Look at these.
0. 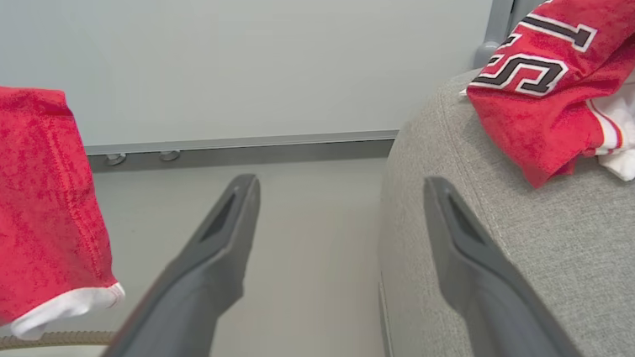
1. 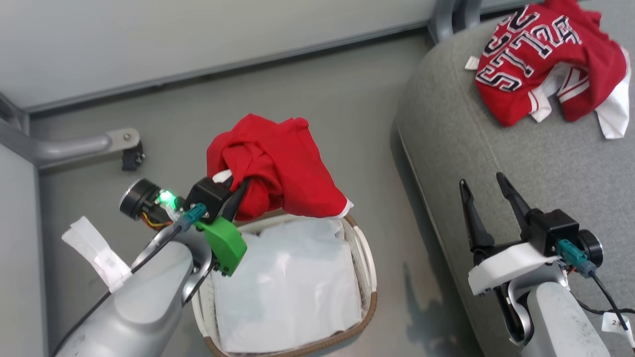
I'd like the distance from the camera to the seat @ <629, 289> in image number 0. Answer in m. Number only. 0.187
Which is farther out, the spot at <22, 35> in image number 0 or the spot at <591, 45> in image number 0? spot at <22, 35> in image number 0
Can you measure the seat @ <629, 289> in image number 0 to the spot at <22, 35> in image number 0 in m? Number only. 0.739
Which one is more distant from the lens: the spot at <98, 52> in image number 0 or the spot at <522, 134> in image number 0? spot at <98, 52> in image number 0
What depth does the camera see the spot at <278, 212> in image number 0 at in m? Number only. 0.697
